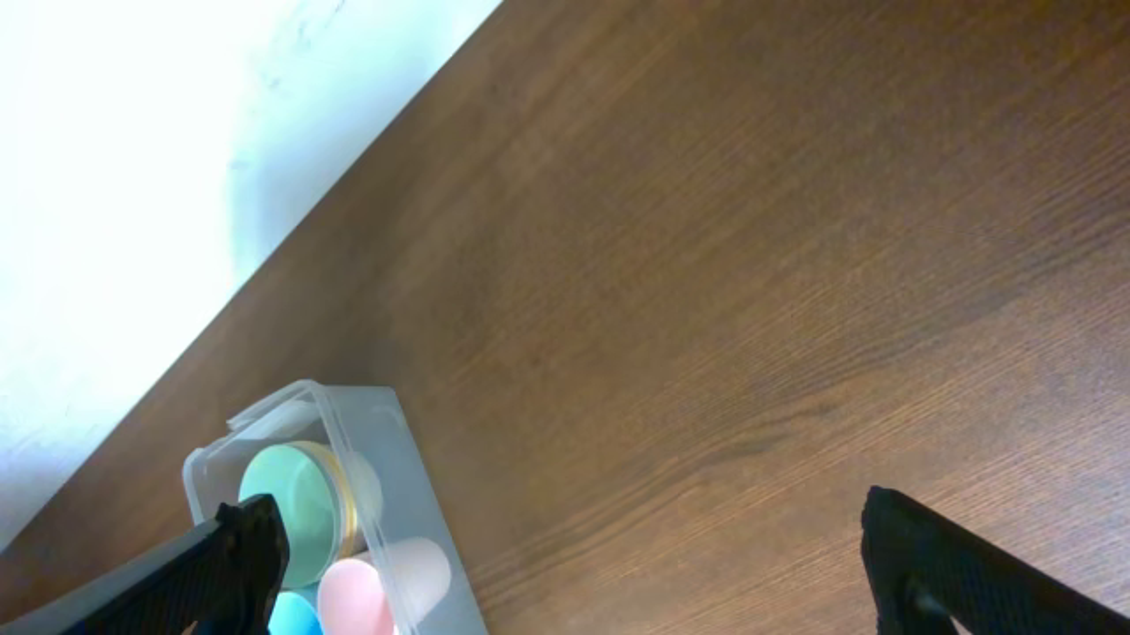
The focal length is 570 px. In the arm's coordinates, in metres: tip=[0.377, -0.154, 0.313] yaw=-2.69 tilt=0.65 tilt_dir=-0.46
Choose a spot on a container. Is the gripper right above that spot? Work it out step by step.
Container: pixel (346, 417)
Going straight down, the gripper lands at: (765, 400)
Error right in the image ≈ -0.306 m
Error up in the image ≈ -0.019 m
Image right, in the arm's axes = (cos(yaw), sin(yaw)) = (cos(-2.69), sin(-2.69)) = (-0.900, -0.436)
Image up, in the arm's axes = (-sin(yaw), cos(yaw)) = (0.436, -0.900)
Move = error right × image right + error up × image up = -0.306 × (-0.900, -0.436) + (-0.019) × (0.436, -0.900) = (0.267, 0.151) m
Goal = tip + move = (0.377, -0.154) + (0.267, 0.151) = (0.644, -0.003) m
Length of the move = √(0.267² + 0.151²) = 0.307 m
Lined up (within 0.02 m)? 0.307 ≥ 0.02, so no
